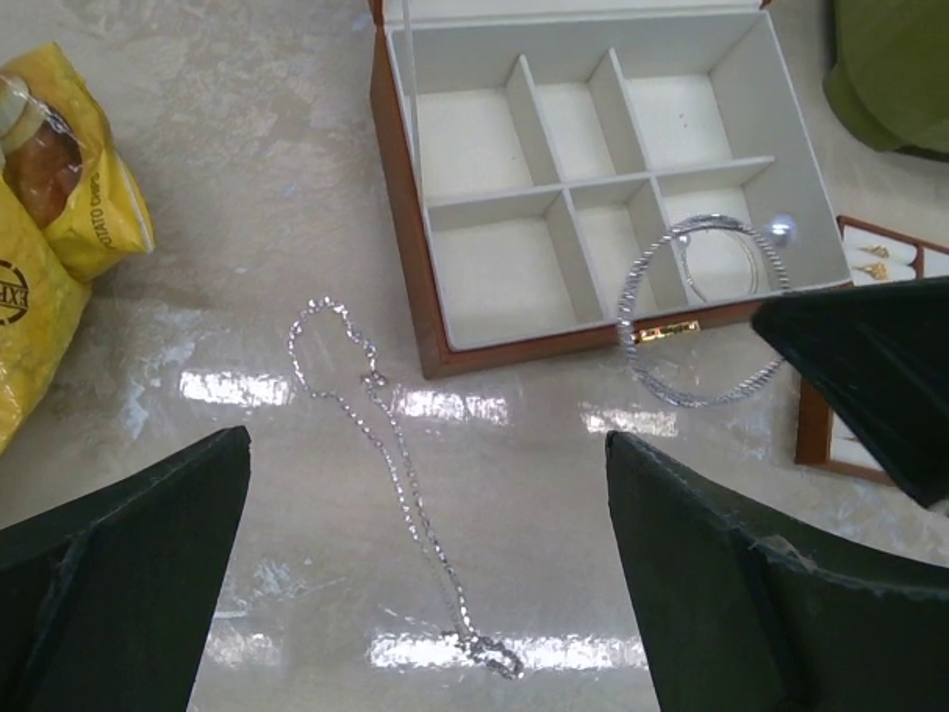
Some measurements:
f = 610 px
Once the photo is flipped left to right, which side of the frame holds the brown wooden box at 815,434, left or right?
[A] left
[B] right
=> A
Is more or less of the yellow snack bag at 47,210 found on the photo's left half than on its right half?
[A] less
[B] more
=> B
